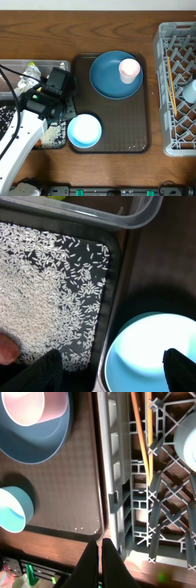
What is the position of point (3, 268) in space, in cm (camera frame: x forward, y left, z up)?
(21.4, 10.7, 2.9)

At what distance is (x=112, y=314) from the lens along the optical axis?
212 millimetres

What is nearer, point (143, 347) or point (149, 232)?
point (149, 232)

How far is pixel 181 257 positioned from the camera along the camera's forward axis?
0.208m

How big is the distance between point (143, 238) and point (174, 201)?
0.053m

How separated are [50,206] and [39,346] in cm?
17.2

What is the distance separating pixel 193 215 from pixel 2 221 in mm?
213

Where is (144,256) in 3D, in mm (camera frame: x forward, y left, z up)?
(208, -54, 44)

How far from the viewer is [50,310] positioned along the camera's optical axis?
0.222 metres

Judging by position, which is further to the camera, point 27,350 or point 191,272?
point 27,350

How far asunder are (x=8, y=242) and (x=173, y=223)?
186mm

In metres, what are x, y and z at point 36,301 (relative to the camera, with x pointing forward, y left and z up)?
(0.220, 0.072, -0.009)

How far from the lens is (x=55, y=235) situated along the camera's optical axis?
8.15 inches

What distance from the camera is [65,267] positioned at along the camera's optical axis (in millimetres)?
213

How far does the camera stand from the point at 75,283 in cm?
21.6

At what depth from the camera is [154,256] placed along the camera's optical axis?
20.8cm

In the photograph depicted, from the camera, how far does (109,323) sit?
215 mm

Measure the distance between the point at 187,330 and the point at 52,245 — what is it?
7.21 inches

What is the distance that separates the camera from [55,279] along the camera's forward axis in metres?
0.216

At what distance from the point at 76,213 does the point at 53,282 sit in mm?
116
